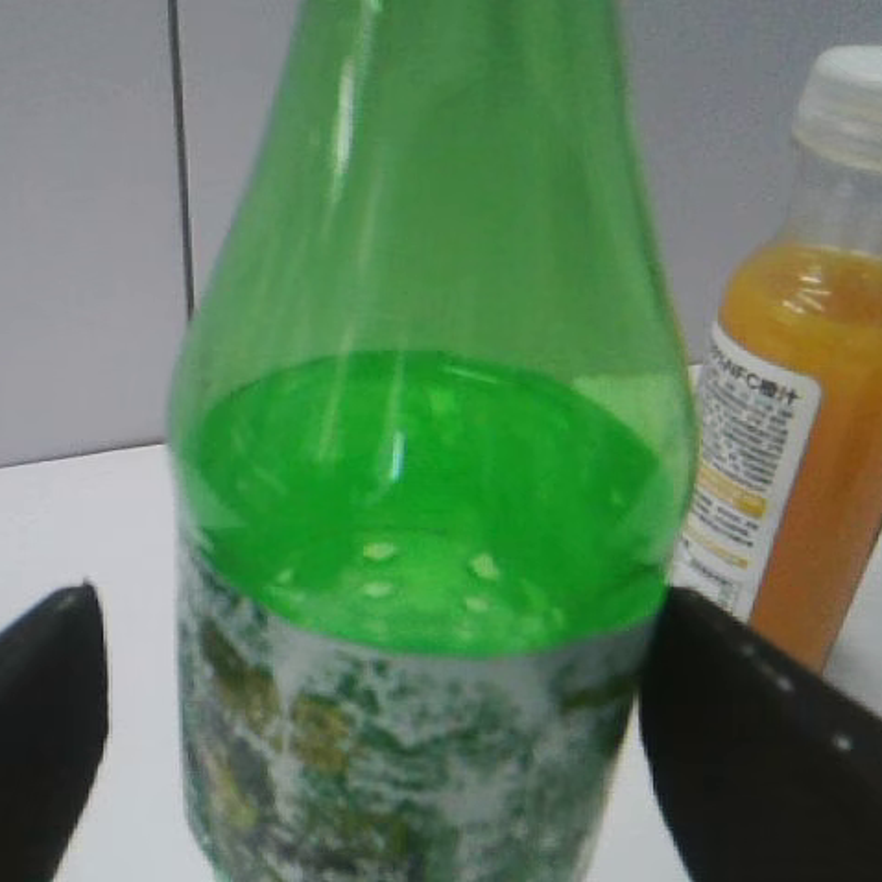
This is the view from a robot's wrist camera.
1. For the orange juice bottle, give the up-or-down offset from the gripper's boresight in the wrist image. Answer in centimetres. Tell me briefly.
A correction of 1.1 centimeters up.
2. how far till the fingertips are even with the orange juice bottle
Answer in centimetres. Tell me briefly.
Around 8.2 centimeters forward.
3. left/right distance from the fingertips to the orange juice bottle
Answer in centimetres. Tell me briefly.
9.5 centimeters right.
